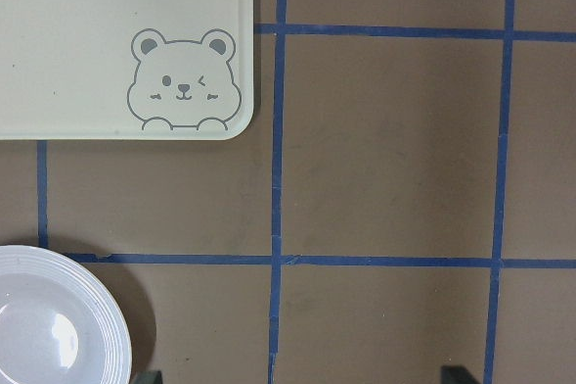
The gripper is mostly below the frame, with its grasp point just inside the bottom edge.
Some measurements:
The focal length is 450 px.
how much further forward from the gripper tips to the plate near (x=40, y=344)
Roughly 31 cm ahead of the tips.
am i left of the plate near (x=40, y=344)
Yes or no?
No.
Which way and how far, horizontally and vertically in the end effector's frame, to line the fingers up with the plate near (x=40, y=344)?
Go 25 cm left and 11 cm down.
